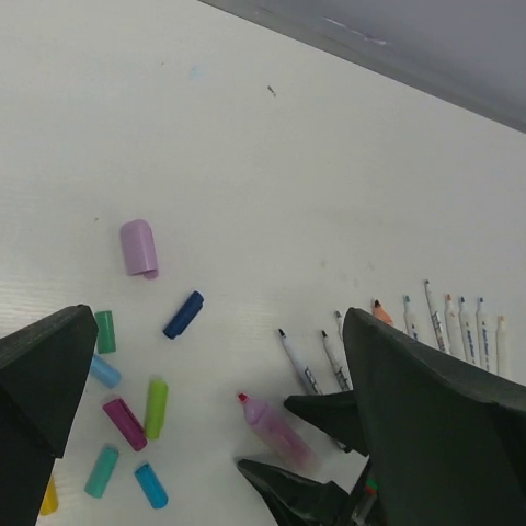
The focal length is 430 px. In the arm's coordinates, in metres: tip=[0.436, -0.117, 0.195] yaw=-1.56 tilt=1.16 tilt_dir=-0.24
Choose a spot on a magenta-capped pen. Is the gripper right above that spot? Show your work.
Magenta-capped pen: pixel (267, 424)
Going straight down, the gripper lands at: (103, 333)
Gap right in the image ≈ 0.138 m
Gap up in the image ≈ -0.070 m
Image right, in the arm's axes = (cos(yaw), sin(yaw)) = (cos(-1.56), sin(-1.56)) = (0.011, -1.000)
Image up, in the arm's axes = (-sin(yaw), cos(yaw)) = (1.000, 0.011)
Move = gap right × image right + gap up × image up = 0.138 × (0.011, -1.000) + (-0.070) × (1.000, 0.011) = (-0.068, -0.139) m
Goal = tip + move = (0.436, -0.117) + (-0.068, -0.139) = (0.368, -0.256) m
Distance to move = √((-0.068)² + (-0.139)²) = 0.155 m
Lined up (within 0.02 m)? 0.155 ≥ 0.02, so no
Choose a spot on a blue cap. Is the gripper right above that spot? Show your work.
Blue cap: pixel (193, 306)
Going straight down, the gripper lands at: (103, 333)
Gap right in the image ≈ 0.069 m
Gap up in the image ≈ 0.023 m
Image right, in the arm's axes = (cos(yaw), sin(yaw)) = (cos(-1.56), sin(-1.56)) = (0.011, -1.000)
Image up, in the arm's axes = (-sin(yaw), cos(yaw)) = (1.000, 0.011)
Move = gap right × image right + gap up × image up = 0.069 × (0.011, -1.000) + 0.023 × (1.000, 0.011) = (0.024, -0.069) m
Goal = tip + move = (0.436, -0.117) + (0.024, -0.069) = (0.460, -0.186) m
Distance to move = √(0.024² + (-0.069)²) = 0.073 m
Lined up (within 0.02 m)? 0.073 ≥ 0.02, so no
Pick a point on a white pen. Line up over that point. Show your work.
White pen: pixel (436, 320)
Going straight down, the gripper lands at: (103, 333)
Gap right in the image ≈ 0.376 m
Gap up in the image ≈ 0.025 m
Image right, in the arm's axes = (cos(yaw), sin(yaw)) = (cos(-1.56), sin(-1.56)) = (0.011, -1.000)
Image up, in the arm's axes = (-sin(yaw), cos(yaw)) = (1.000, 0.011)
Move = gap right × image right + gap up × image up = 0.376 × (0.011, -1.000) + 0.025 × (1.000, 0.011) = (0.029, -0.376) m
Goal = tip + move = (0.436, -0.117) + (0.029, -0.376) = (0.465, -0.493) m
Distance to move = √(0.029² + (-0.376)²) = 0.377 m
Already lined up (within 0.02 m)? 0.377 ≥ 0.02, so no
